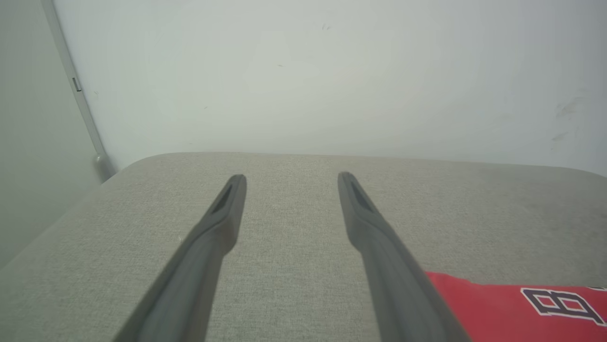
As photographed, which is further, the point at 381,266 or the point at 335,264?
the point at 335,264

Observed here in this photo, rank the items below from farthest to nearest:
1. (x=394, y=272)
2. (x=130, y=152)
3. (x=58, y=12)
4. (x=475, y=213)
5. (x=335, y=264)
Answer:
(x=130, y=152)
(x=58, y=12)
(x=475, y=213)
(x=335, y=264)
(x=394, y=272)

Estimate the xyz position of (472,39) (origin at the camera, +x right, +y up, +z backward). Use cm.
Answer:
(42.1, 30.8, -56.1)

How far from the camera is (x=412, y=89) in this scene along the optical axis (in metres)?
0.62

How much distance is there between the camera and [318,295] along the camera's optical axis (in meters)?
0.22

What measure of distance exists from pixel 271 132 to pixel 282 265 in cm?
47.7

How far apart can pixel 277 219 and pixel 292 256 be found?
0.06 m

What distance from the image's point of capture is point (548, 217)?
0.33 metres

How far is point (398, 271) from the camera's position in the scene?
61mm

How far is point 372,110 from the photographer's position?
2.108ft

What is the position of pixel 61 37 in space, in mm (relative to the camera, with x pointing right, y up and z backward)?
(-607, 315, -544)

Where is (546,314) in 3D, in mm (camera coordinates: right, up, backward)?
(229, -143, -202)

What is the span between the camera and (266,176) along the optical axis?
407 mm

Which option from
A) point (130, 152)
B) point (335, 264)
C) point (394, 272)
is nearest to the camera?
point (394, 272)

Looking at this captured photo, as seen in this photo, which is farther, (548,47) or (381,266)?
(548,47)

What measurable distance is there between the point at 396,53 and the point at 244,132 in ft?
1.49

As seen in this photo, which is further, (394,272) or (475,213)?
(475,213)

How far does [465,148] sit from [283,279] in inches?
27.95

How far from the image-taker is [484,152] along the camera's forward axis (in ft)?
2.31

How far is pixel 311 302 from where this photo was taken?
21.4 centimetres

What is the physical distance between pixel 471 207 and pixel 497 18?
20.15 inches

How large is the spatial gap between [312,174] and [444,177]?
0.801ft

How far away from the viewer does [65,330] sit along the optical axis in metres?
0.18
